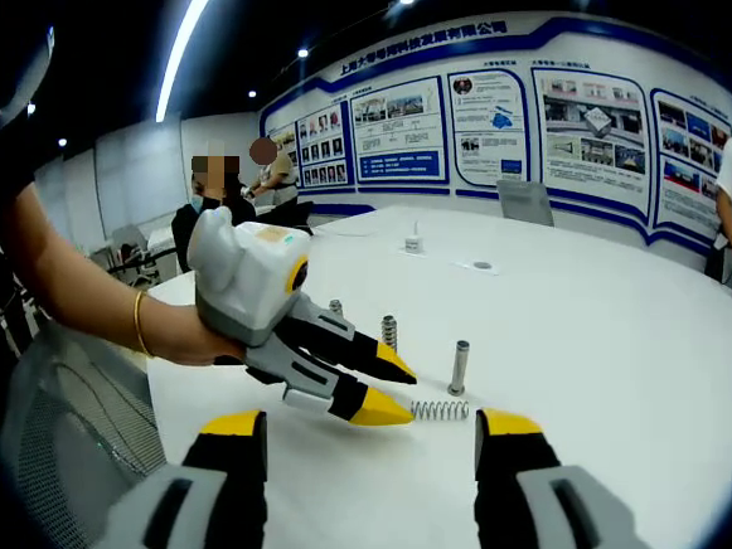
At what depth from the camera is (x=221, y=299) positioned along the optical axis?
140mm

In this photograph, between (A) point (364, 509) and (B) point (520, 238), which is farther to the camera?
(B) point (520, 238)

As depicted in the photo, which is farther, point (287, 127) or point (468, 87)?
point (287, 127)

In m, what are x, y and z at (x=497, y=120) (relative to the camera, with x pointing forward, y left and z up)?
(1.699, -1.048, 1.275)

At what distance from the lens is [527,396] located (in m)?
0.203

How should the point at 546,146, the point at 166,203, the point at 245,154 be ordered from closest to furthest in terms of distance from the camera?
the point at 546,146
the point at 166,203
the point at 245,154

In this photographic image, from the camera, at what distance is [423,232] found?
2.634 feet

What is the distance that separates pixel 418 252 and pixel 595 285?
0.411m

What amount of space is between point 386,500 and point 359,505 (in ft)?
0.063

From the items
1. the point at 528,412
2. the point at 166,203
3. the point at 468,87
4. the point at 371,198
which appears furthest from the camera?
the point at 166,203

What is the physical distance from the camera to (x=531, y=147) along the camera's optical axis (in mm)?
1604

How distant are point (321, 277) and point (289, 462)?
38.8 centimetres

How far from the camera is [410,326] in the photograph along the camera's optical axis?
0.342 m

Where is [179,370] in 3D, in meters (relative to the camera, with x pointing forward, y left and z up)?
(0.274, 0.252, -0.125)

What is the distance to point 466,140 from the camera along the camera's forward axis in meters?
1.968

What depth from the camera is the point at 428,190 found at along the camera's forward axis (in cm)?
244.7

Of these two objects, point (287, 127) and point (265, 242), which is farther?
point (287, 127)

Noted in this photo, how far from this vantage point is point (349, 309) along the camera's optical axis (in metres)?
0.400

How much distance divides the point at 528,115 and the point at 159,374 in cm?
240.5

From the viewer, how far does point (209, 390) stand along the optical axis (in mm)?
244

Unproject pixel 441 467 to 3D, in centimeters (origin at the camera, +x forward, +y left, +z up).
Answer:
(15.5, -5.7, -14.6)

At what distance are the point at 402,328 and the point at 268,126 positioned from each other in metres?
4.818

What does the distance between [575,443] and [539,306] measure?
0.250 metres
